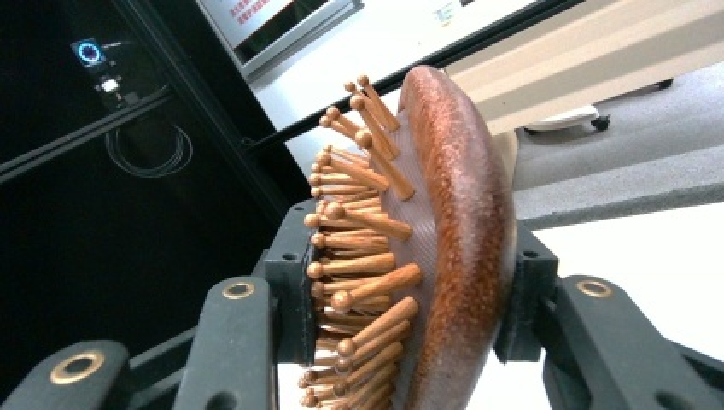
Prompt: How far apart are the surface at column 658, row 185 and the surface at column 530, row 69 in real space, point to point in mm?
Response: 539 millimeters

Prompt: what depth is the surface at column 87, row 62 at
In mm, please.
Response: 1132 millimeters

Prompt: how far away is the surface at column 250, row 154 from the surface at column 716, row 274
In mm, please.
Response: 1366 millimeters

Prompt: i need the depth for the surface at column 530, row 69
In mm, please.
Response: 1137 millimeters

